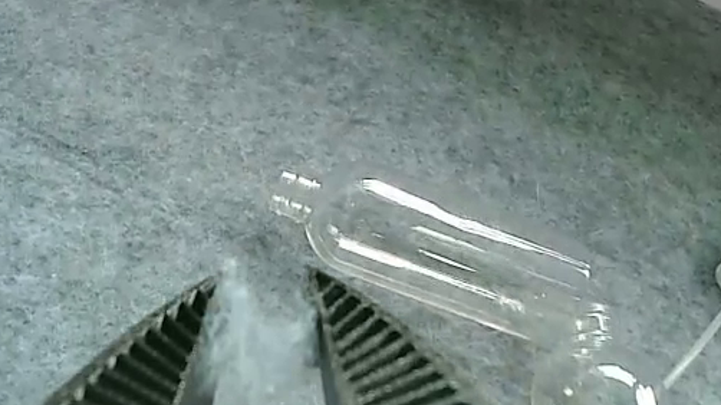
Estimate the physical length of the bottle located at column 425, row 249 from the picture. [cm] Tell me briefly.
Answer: close to 13.3 cm
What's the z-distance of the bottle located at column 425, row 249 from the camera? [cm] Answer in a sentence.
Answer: Its depth is about 26.0 cm.
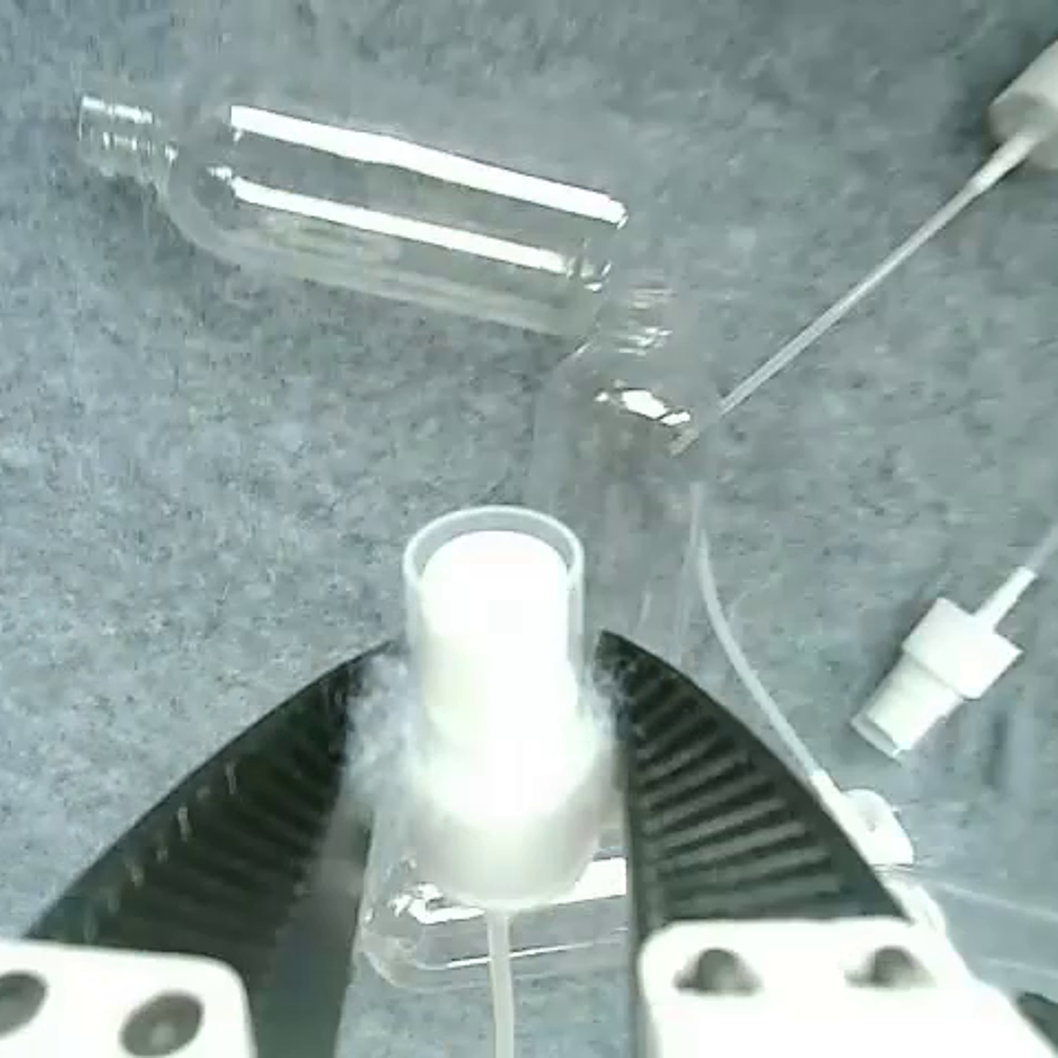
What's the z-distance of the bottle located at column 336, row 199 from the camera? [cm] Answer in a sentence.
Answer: Its depth is about 22.7 cm.
